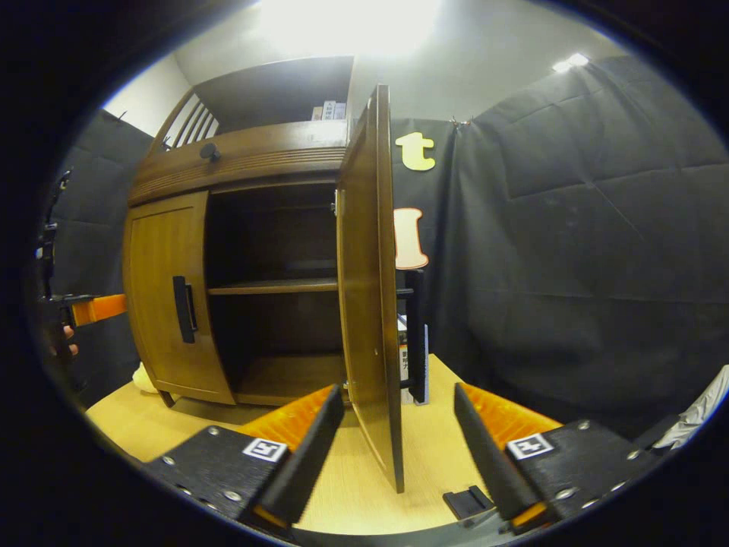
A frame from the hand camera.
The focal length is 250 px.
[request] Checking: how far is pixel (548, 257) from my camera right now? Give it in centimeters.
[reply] I'd say 51.2 cm.
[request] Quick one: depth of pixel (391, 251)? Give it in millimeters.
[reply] 143 mm, roughly.
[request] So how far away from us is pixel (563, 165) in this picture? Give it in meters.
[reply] Somewhere near 0.440 m.
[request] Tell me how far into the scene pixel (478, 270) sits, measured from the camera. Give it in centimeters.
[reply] It's 75.5 cm away.
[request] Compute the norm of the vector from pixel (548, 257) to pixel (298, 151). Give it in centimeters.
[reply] Roughly 64.9 cm in a straight line.
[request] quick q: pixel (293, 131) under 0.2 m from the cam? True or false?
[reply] False
